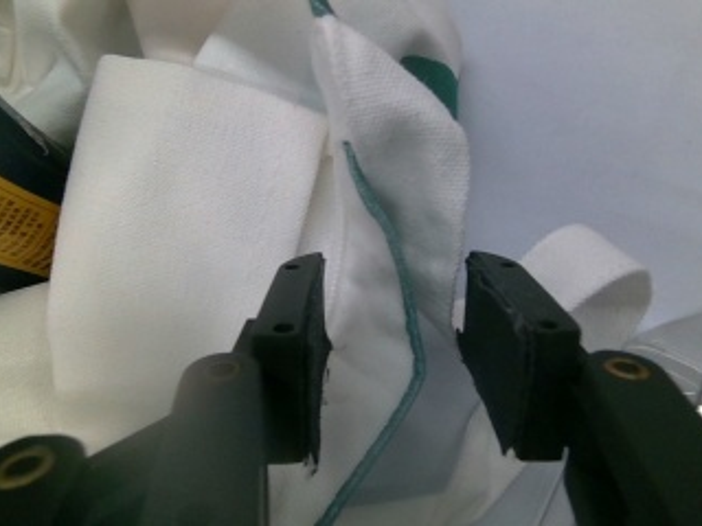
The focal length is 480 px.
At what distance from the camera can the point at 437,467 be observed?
0.160 meters

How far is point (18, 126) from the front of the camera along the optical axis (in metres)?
0.128

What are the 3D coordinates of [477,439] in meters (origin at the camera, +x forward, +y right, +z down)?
(0.161, 0.043, 0.060)

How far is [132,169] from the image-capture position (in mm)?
117

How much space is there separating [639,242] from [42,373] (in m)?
0.193

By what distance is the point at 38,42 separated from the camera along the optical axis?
160mm

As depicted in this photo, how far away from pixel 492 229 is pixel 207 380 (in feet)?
0.470

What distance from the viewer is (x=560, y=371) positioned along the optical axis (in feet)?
0.240

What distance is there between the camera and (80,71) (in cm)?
15.5

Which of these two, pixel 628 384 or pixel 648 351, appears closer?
pixel 628 384

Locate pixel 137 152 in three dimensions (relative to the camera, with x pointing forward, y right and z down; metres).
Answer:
(0.118, -0.053, -0.027)

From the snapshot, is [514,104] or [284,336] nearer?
[284,336]

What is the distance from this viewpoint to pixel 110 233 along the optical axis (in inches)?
4.62

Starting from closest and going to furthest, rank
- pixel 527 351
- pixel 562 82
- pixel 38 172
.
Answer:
pixel 527 351
pixel 38 172
pixel 562 82

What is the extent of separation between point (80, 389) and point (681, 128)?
0.726 feet

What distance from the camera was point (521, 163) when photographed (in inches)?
7.56

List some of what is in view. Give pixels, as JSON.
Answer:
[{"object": "bag", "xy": [406, 165]}]
